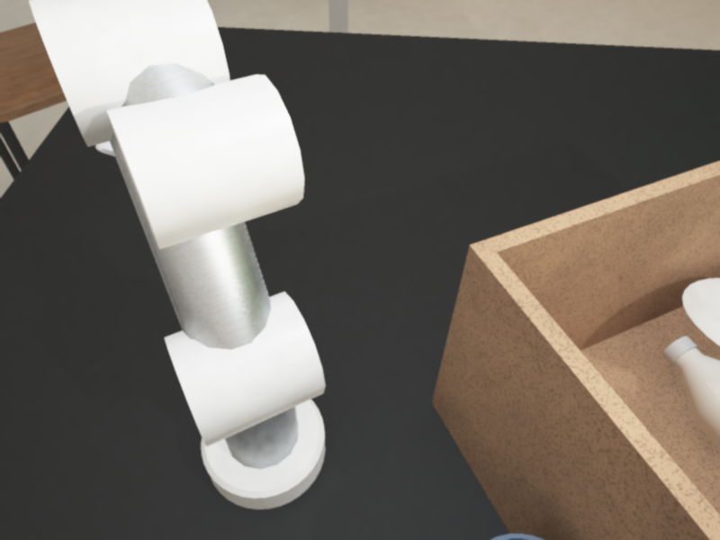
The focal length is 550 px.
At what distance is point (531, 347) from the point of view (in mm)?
341

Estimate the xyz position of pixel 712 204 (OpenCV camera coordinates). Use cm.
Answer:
(29.7, -5.5, 46.3)

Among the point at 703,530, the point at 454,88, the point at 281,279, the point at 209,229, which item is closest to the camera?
the point at 703,530

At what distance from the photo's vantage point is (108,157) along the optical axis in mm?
784

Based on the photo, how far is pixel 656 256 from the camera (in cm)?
49.0

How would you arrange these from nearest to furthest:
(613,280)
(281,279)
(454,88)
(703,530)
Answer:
(703,530), (613,280), (281,279), (454,88)

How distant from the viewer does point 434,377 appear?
0.56 meters

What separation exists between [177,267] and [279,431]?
159 millimetres

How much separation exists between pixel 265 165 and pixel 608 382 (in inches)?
16.85

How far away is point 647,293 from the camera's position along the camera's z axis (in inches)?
21.45

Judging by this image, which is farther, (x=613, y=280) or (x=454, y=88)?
(x=454, y=88)

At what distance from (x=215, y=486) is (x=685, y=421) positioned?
1.444ft

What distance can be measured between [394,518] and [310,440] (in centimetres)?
9.7

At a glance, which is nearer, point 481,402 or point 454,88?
point 481,402

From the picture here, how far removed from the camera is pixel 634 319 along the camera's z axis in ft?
1.90

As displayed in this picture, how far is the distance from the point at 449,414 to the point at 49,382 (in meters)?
0.39

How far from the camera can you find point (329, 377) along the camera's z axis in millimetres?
554

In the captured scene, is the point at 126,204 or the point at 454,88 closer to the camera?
the point at 126,204

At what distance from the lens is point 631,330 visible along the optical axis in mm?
596

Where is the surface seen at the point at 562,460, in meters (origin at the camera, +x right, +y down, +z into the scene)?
(0.128, 0.120, 0.347)

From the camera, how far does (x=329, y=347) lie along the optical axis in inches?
22.74

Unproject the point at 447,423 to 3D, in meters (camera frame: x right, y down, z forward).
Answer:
(0.082, 0.144, 0.515)

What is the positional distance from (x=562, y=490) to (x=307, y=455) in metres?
0.21
